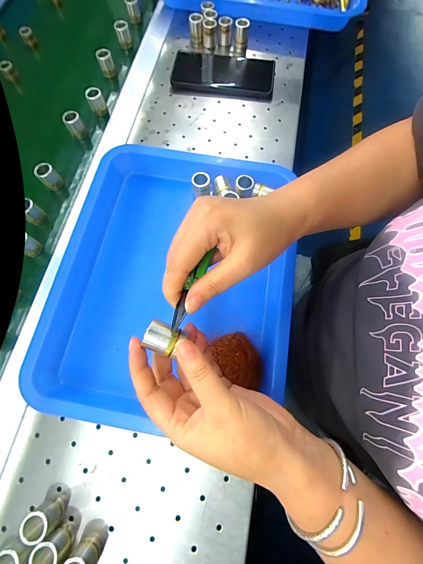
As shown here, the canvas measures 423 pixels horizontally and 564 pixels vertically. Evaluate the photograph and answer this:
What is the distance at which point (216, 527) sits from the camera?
247mm

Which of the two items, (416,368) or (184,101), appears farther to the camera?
(184,101)

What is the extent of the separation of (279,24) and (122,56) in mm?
288

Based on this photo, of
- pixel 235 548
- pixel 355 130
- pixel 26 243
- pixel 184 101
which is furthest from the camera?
pixel 355 130

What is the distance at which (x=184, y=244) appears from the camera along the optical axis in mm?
184

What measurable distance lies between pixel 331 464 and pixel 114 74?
1.972ft

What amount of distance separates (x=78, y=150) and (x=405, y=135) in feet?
1.382

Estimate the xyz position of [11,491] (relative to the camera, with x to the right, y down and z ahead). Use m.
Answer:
(-0.193, 0.202, 0.254)

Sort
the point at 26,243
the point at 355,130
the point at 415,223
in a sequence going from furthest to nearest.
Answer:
the point at 355,130
the point at 26,243
the point at 415,223

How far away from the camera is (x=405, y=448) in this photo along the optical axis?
170mm

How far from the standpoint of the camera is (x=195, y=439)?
178mm

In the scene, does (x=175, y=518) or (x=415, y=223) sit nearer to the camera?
(x=415, y=223)

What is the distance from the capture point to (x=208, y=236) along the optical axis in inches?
7.18

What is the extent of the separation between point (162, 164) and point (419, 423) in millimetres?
367

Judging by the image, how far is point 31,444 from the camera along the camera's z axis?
0.876 ft

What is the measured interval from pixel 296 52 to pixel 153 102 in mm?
286

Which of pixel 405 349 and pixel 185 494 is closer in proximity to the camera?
pixel 405 349

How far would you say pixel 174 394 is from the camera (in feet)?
0.690

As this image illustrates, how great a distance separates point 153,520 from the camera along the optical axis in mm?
248

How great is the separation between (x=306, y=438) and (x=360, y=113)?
1.641m

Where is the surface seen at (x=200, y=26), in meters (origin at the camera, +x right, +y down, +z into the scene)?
(-0.018, -0.425, 0.438)

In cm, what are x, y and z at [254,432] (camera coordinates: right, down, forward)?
(2.8, 9.6, 16.8)

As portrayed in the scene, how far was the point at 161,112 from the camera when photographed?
0.409 metres
